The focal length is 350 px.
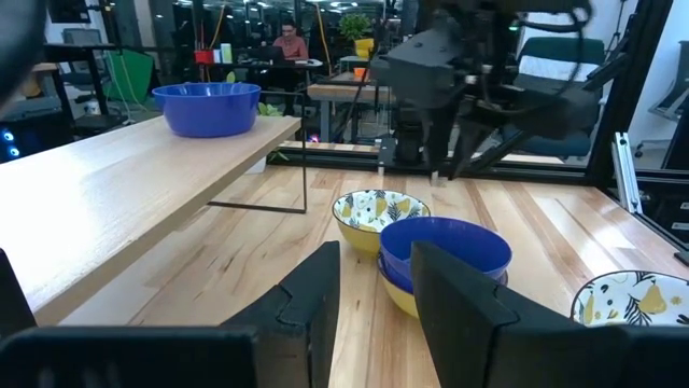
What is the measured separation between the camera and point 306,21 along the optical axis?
11.164 feet

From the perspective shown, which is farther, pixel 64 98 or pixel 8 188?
pixel 64 98

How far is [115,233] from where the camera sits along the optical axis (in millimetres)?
194

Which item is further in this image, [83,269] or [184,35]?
[184,35]

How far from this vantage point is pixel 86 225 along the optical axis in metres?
0.20

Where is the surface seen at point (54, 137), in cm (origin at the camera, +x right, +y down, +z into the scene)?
(-244.8, -50.0, 288.4)

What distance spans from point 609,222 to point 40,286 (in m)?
0.67

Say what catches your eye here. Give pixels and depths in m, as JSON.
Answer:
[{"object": "yellow-sided bowl", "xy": [402, 298], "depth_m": 0.302}]

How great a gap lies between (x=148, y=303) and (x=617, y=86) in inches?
31.13

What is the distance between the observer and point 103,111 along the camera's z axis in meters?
3.48

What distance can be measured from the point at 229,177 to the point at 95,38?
4313mm

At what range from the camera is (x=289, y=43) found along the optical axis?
136.64 inches

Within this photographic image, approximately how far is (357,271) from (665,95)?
4.30m

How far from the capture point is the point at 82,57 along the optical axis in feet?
11.05

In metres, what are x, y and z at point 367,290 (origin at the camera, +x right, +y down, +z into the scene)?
(0.023, 0.102, 0.381)

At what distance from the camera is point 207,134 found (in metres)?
0.38

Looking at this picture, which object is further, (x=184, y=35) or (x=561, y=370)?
(x=184, y=35)

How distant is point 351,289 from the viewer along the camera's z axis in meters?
0.38
